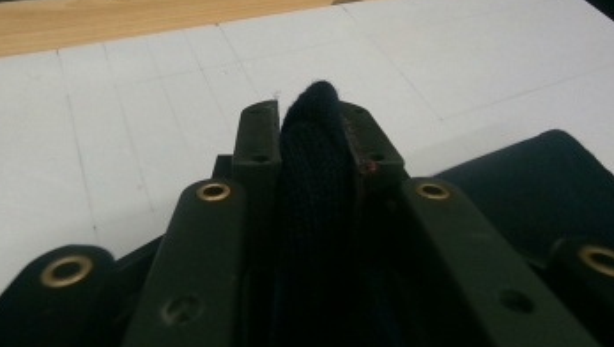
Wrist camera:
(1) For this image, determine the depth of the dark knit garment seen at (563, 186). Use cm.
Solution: I'd say 24.2 centimeters.
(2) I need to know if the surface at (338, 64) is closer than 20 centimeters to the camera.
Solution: Nope.
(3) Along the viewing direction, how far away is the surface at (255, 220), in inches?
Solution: That's 3.4 inches.
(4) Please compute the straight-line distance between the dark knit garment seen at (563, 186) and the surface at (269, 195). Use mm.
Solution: That's roughly 226 millimeters.
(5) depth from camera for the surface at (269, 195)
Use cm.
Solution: Depth: 8.6 centimeters.
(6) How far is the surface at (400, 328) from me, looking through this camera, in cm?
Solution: Maybe 8.1 centimeters.
